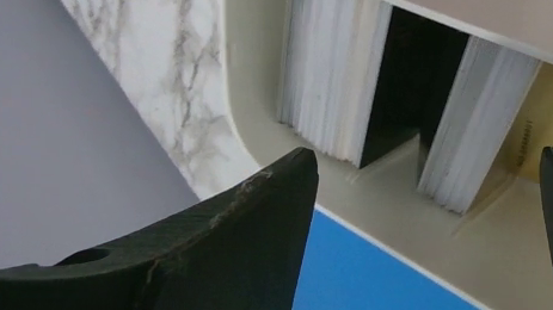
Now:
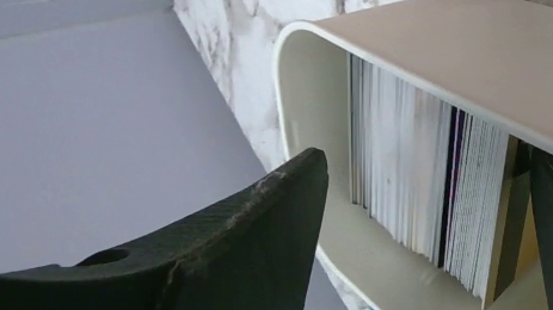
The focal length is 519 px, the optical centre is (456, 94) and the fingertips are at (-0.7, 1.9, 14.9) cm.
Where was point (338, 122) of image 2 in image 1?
[272, 48]
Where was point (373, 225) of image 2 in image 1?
[297, 140]
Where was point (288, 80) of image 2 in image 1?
[235, 5]
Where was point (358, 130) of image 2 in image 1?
[292, 55]
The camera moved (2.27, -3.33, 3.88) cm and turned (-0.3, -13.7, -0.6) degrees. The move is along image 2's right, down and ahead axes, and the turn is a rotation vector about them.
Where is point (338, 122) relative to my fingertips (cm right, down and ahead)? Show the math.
In image 1: (272, 48)
Lens distortion: small
Without the rotation = (272, 48) rotated by (0.3, 13.7, 0.6) degrees = (404, 47)
Parallax in y = 47 − 122 = -75 px
Pixels from centre = 47 − 94 = -47 px
Depth = (focal length × move down − pixels from centre × move ahead) ÷ parallax = (519 × (-3.33) − (-47) × 3.88) ÷ (-75) = (-1728.27 − (-182.36)) ÷ (-75) = -1545.91 ÷ (-75) = 20.6 cm
Right of the camera = (x − centre x) × depth ÷ focal length = (338 − 456) × 20.6 ÷ 519 = -4.7 cm
Down from the camera = (y − centre y) × depth ÷ focal length = (122 − 94) × 20.6 ÷ 519 = 1.1 cm
From the fingertips = (right, down, depth) − fingertips = (-4.7, 1.1, 20.6) − (-0.7, 1.9, 14.9) = (-4.0, -0.8, 5.7) cm
Is that point where the fingertips would close? no
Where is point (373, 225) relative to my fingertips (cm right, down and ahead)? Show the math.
In image 1: (297, 140)
Lens distortion: small
Without the rotation = (297, 140) rotated by (0.3, 13.7, 0.6) degrees = (425, 134)
Parallax in y = 134 − 225 = -91 px
Pixels from centre = 134 − 94 = 40 px
Depth = (focal length × move down − pixels from centre × move ahead) ÷ parallax = (519 × (-3.33) − 40 × 3.88) ÷ (-91) = (-1728.27 − 155.2) ÷ (-91) = -1883.47 ÷ (-91) = 20.7 cm
Right of the camera = (x − centre x) × depth ÷ focal length = (373 − 456) × 20.7 ÷ 519 = -3.3 cm
Down from the camera = (y − centre y) × depth ÷ focal length = (225 − 94) × 20.7 ÷ 519 = 5.2 cm
From the fingertips = (right, down, depth) − fingertips = (-3.3, 5.2, 20.7) − (-0.7, 1.9, 14.9) = (-2.6, 3.3, 5.8) cm
Is that point where the fingertips would close? no
